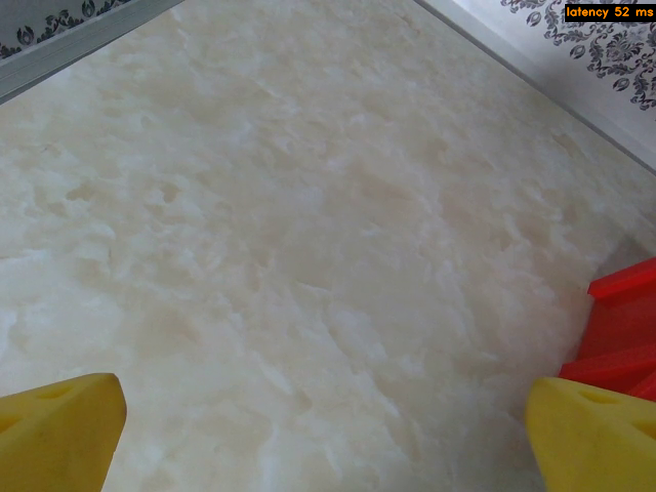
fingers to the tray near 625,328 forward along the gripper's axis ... 15.5 centimeters.
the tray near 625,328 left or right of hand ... Right.
